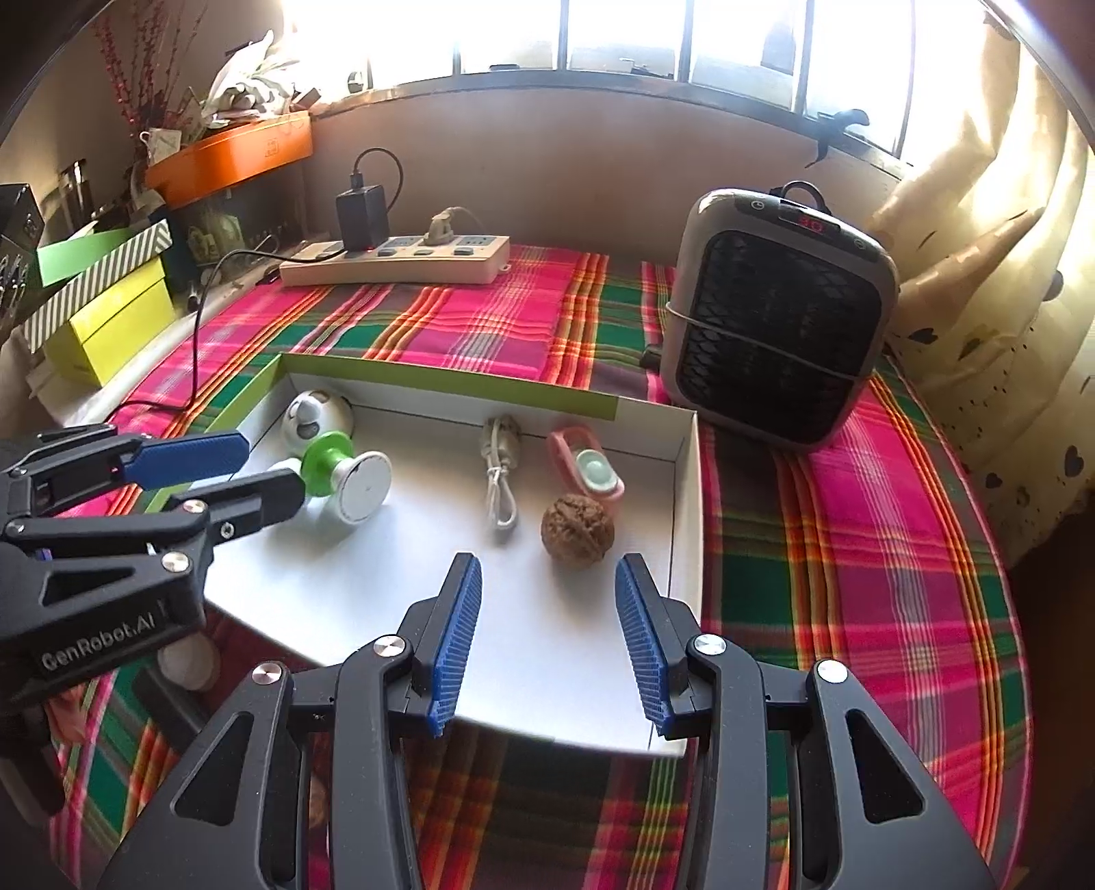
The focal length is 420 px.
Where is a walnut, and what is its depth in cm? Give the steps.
Position in the image: (575, 526)
Edges: (551, 505), (603, 557)
Span in the image = sqrt((603 - 551)^2 + (557 - 505)^2) = 74 px
Physical span ≈ 2.9 cm
Distance = focal length * physical span / span in the image = 420 * 2.9 / 74 = 16.5 cm
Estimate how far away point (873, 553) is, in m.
0.17
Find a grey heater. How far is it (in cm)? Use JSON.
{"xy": [781, 304], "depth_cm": 16.5}
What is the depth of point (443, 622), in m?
0.09
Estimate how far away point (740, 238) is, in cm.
15.7
